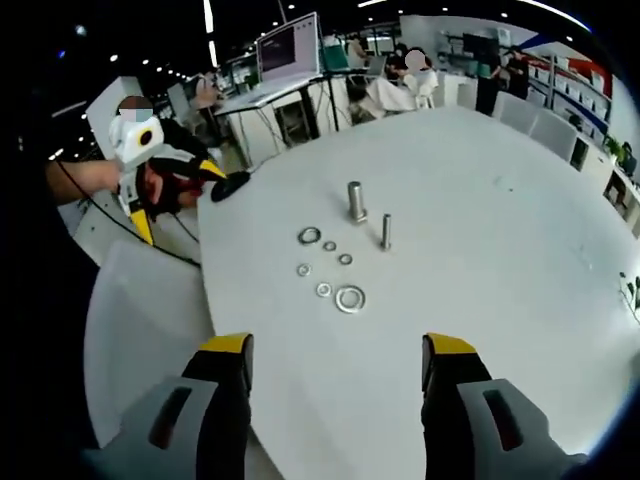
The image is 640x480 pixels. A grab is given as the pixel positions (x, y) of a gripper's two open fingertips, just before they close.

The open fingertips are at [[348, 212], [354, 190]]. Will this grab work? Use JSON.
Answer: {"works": true}

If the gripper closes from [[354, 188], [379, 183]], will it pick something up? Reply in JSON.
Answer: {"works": false, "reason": "misses"}

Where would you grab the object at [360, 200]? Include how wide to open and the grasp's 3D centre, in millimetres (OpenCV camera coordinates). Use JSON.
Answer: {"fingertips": [[342, 204], [370, 201]], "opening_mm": 40, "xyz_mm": [40, -60, 299]}

